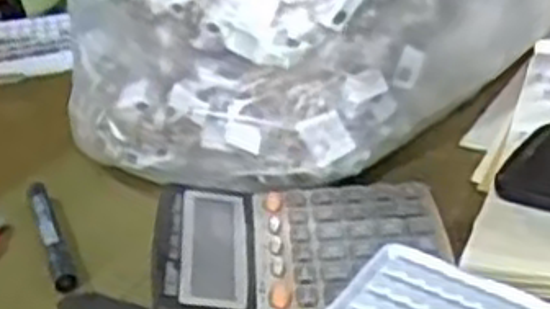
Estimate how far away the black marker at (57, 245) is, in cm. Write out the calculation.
Opposite edges: (36, 182), (69, 294)
Real size parallel to the image plane ≈ 7.6 cm
Apparent size = √((69 − 36)² + (294 − 182)²) = 117 px
Focal length ≈ 1060 px
Distance from the camera = focal length × real size ÷ apparent size = 1060 × 7.6 ÷ 117 = 68.9 cm
